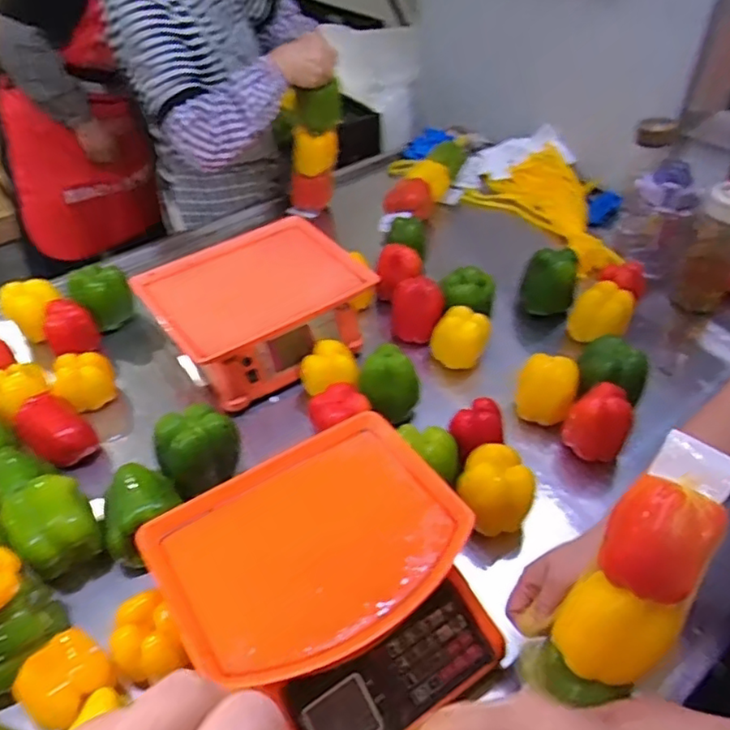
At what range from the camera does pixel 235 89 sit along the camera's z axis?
105.9 centimetres

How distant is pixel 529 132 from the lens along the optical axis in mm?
1781

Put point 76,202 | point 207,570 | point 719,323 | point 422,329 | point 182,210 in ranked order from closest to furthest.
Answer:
point 207,570, point 422,329, point 719,323, point 182,210, point 76,202

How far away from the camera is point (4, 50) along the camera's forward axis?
154.7cm

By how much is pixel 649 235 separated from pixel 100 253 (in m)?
1.56

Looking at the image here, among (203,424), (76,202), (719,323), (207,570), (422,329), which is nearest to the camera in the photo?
(207,570)

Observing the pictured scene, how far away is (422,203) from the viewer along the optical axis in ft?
4.09

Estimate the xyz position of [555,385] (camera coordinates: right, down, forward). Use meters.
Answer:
(0.261, 0.028, 0.851)

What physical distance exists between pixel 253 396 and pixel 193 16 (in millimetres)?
708

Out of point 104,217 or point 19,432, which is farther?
point 104,217

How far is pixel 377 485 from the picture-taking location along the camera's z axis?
2.210 feet

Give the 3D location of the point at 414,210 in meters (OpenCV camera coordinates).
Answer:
(0.101, -0.313, 1.255)

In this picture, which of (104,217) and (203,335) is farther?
(104,217)

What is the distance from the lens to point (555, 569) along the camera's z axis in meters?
0.59

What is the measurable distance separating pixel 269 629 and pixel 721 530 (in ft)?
1.26

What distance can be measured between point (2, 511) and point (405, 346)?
1.996ft

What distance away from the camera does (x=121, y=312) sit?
1069mm

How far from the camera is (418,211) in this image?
1.26 metres

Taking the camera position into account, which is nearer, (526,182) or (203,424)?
(203,424)

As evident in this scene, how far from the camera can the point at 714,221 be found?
39.16 inches

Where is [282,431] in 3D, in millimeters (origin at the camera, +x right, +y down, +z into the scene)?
(-129, 104, 971)

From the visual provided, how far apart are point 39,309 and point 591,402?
88.1cm

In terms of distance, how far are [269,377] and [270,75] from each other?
0.54m
